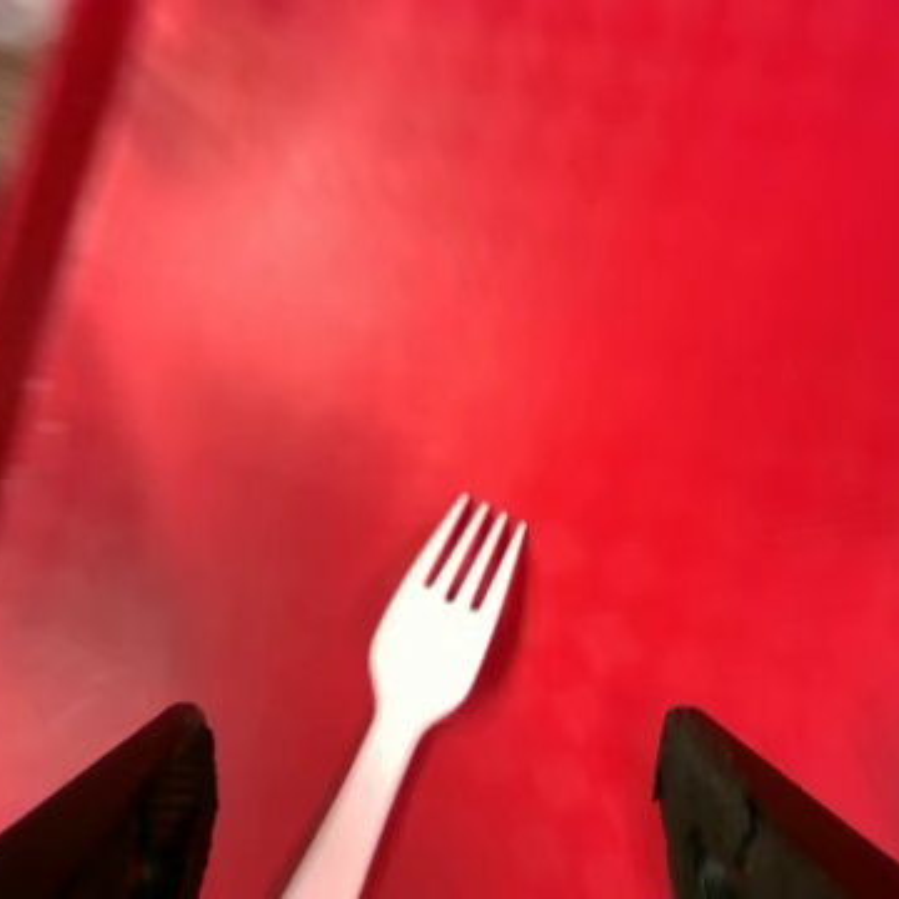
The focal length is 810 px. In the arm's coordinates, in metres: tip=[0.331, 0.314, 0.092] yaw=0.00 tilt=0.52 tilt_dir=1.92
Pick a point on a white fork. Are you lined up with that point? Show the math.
White fork: at (433, 635)
Spot straight below the gripper: (519, 616)
Offset right in the image ≈ -0.020 m
Offset up in the image ≈ -0.005 m
Image right, in the arm's axes = (cos(yaw), sin(yaw)) = (cos(0.00), sin(0.00)) = (1.000, 0.000)
Image up, in the arm's axes = (-sin(yaw), cos(yaw)) = (0.000, 1.000)
Move = offset right * image right + offset up * image up = -0.020 * (1.000, 0.000) + (-0.005) * (0.000, 1.000) = (-0.020, -0.005) m
New position = tip + move = (0.331, 0.314) + (-0.020, -0.005) = (0.311, 0.309) m
Distance to move = sqrt((-0.020)^2 + (-0.005)^2) = 0.021 m
Lined up (within 0.02 m)? 0.021 >= 0.02, so no
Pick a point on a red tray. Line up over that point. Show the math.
Red tray: at (745, 278)
Spot straight below the gripper: (519, 616)
Offset right in the image ≈ 0.053 m
Offset up in the image ≈ 0.079 m
Image right, in the arm's axes = (cos(yaw), sin(yaw)) = (cos(0.00), sin(0.00)) = (1.000, 0.000)
Image up, in the arm's axes = (-sin(yaw), cos(yaw)) = (0.000, 1.000)
Move = offset right * image right + offset up * image up = 0.053 * (1.000, 0.000) + 0.079 * (0.000, 1.000) = (0.053, 0.079) m
New position = tip + move = (0.331, 0.314) + (0.053, 0.079) = (0.384, 0.393) m
Distance to move = sqrt(0.053^2 + 0.079^2) = 0.095 m
Lined up already (within 0.02 m)? 0.095 >= 0.02, so no
